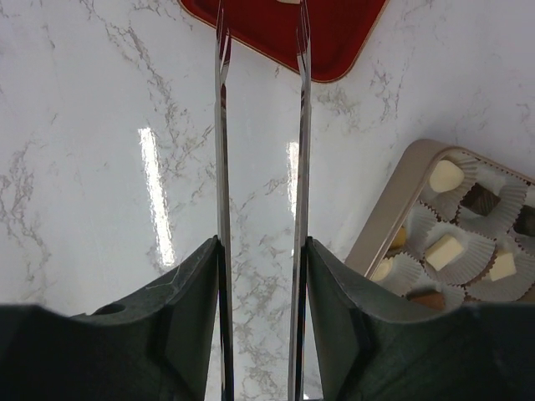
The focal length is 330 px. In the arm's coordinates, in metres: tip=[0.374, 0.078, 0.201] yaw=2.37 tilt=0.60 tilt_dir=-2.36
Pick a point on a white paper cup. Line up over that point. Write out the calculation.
White paper cup: at (445, 202)
Going straight down, the gripper lands at: (261, 172)
Offset right in the picture ≈ 0.183 m
Offset up in the picture ≈ -0.029 m
Picture right, in the arm's axes = (cos(yaw), sin(yaw)) = (cos(2.37), sin(2.37)) = (-0.717, 0.697)
Picture up, in the arm's axes = (-sin(yaw), cos(yaw)) = (-0.697, -0.717)
Move = offset right × picture right + offset up × picture up = 0.183 × (-0.717, 0.697) + (-0.029) × (-0.697, -0.717) = (-0.111, 0.148) m
Goal = tip + move = (0.374, 0.078) + (-0.111, 0.148) = (0.263, 0.226) m
Length of the move = √((-0.111)² + 0.148²) = 0.185 m
Lined up already (within 0.02 m)? 0.185 ≥ 0.02, so no
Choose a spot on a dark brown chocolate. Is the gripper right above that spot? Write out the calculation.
Dark brown chocolate: at (480, 200)
Going straight down, the gripper lands at: (261, 172)
Offset right in the picture ≈ 0.220 m
Offset up in the picture ≈ -0.028 m
Picture right, in the arm's axes = (cos(yaw), sin(yaw)) = (cos(2.37), sin(2.37)) = (-0.717, 0.697)
Picture up, in the arm's axes = (-sin(yaw), cos(yaw)) = (-0.697, -0.717)
Move = offset right × picture right + offset up × picture up = 0.220 × (-0.717, 0.697) + (-0.028) × (-0.697, -0.717) = (-0.138, 0.173) m
Goal = tip + move = (0.374, 0.078) + (-0.138, 0.173) = (0.236, 0.251) m
Length of the move = √((-0.138)² + 0.173²) = 0.221 m
Lined up (within 0.02 m)? 0.221 ≥ 0.02, so no
